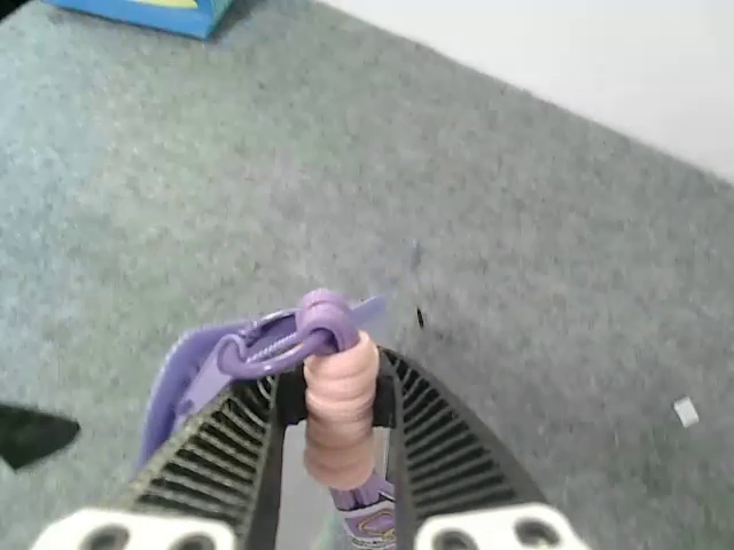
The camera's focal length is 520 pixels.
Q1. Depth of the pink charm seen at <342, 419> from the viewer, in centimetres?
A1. 12.1 centimetres

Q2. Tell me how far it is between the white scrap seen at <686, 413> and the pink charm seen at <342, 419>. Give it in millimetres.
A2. 299 millimetres

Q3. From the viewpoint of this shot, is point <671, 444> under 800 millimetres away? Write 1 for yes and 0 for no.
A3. 1

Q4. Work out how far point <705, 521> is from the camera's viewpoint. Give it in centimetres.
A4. 29.9 centimetres

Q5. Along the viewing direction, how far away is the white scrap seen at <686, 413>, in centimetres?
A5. 32.8 centimetres

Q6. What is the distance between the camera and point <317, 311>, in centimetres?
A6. 12.3 centimetres

